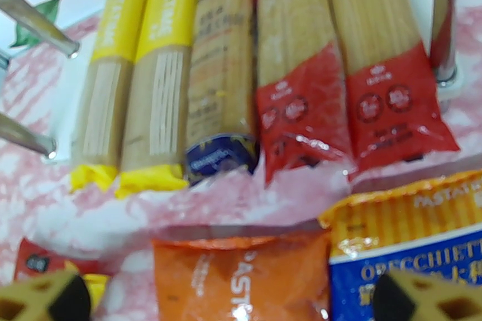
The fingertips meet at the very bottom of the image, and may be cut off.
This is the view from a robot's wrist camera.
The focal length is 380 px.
Operator: For alignment with the yellow spaghetti pack located at (98, 134), is a rightward move of the end effector required? (yes/no)
Robot: No
Operator: Tell me the sideways distance I'd have to cover to line up with the red bag located at (396, 123). Give it in inches.
Robot: Right: 4.3 in
Operator: In the left-right direction, how far is the orange bag located at (242, 303) from the fingers? Give it in inches.
Robot: Right: 0.3 in
Operator: What's the remaining forward stroke to the orange bag located at (242, 303)? Give it in inches.
Robot: 4.8 in
